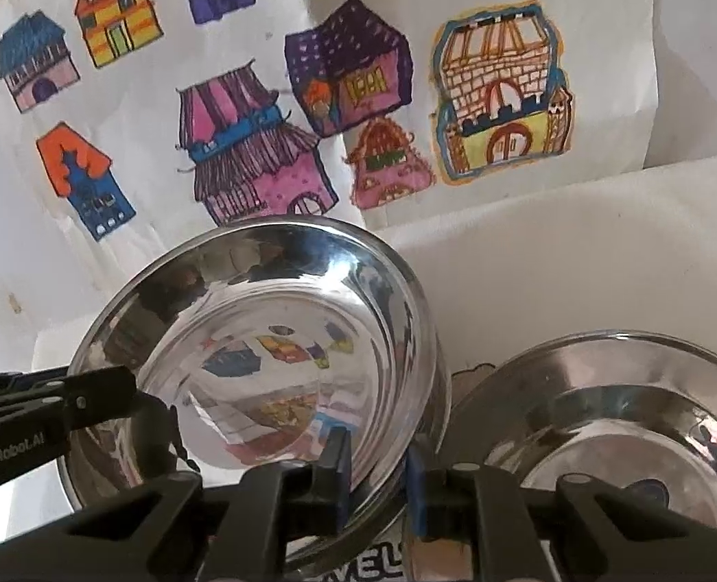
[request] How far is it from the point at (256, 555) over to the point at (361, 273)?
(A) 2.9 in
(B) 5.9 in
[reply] (B)
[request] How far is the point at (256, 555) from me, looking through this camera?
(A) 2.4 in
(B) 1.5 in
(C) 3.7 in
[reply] (A)
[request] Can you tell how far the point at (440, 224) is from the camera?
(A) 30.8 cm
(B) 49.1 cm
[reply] (A)
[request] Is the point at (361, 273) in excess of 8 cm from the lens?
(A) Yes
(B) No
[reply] (A)
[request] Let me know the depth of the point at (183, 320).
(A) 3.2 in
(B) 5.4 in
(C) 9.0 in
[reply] (C)
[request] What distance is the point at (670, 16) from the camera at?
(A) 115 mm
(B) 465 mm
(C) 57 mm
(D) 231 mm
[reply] (D)
